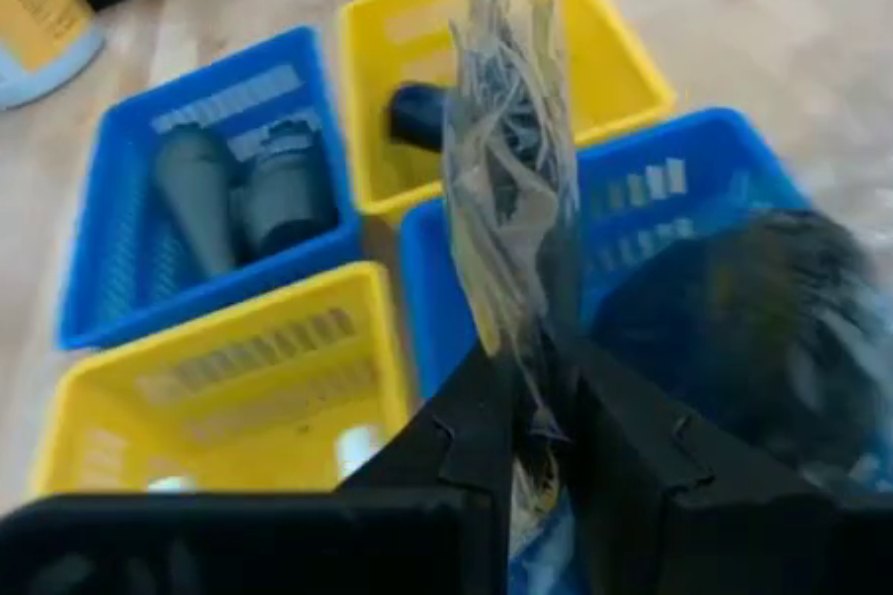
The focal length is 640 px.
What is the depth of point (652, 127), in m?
0.205
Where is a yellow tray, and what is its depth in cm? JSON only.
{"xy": [220, 404], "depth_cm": 22.6}
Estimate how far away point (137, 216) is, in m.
0.286
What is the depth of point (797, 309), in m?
0.127
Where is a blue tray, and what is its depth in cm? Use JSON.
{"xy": [137, 289], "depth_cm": 26.2}
